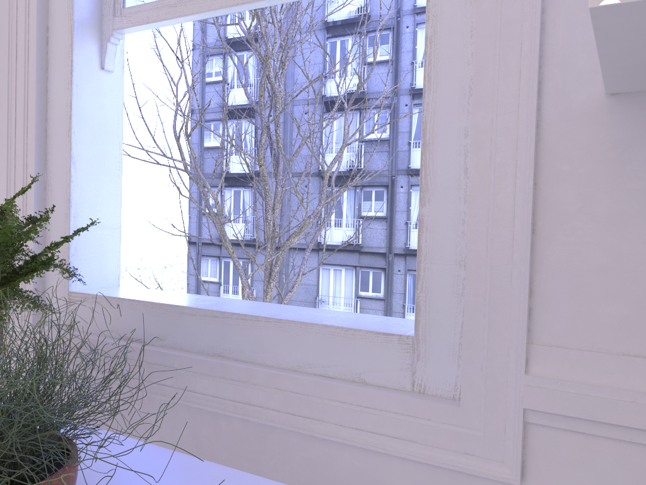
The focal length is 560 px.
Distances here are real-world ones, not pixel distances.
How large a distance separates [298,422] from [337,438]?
10 cm

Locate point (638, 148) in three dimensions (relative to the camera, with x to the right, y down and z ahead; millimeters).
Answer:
(486, -145, 863)

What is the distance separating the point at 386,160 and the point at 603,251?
3.83m

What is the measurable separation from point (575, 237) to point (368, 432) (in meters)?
0.52

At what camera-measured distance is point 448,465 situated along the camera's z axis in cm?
100

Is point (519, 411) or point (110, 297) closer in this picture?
point (519, 411)

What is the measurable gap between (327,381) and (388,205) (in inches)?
141

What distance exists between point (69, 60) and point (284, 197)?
3.61m

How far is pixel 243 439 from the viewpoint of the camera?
124 centimetres

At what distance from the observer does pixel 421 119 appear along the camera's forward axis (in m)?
4.51

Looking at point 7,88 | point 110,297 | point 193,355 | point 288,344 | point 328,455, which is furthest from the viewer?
point 7,88

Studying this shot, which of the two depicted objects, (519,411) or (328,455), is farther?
(328,455)

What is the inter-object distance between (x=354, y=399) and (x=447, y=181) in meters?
0.46

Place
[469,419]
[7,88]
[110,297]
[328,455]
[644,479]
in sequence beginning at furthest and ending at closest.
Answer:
[7,88]
[110,297]
[328,455]
[469,419]
[644,479]

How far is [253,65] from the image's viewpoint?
5293 millimetres

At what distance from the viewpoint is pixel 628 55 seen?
69cm

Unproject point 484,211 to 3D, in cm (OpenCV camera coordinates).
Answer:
(28, -5, 98)

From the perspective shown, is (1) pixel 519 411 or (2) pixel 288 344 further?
(2) pixel 288 344

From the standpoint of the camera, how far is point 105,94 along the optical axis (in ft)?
5.43

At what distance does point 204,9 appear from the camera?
4.75ft

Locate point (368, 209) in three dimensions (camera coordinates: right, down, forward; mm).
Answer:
(382, -281, 4742)

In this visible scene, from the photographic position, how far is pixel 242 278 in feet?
10.2

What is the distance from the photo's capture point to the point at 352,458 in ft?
3.64
